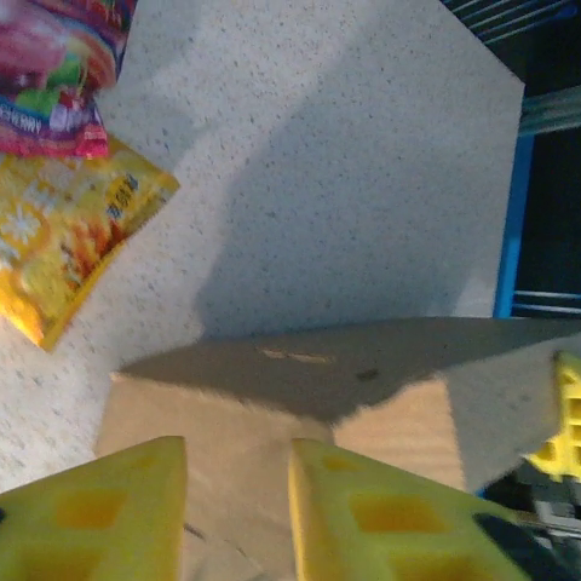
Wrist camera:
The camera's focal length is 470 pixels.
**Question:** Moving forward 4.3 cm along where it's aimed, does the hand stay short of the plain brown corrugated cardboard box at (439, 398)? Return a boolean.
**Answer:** True

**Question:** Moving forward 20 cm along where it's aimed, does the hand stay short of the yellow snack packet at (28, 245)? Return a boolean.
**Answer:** False

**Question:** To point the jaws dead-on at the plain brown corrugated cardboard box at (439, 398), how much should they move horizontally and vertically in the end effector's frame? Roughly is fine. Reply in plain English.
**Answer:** You'd move 8 cm to the right and 5 cm down.

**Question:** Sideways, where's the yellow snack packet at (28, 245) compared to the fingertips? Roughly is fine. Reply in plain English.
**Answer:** 11 cm to the left, approximately.

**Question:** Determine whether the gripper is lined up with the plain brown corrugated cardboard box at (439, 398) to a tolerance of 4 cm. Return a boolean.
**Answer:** False

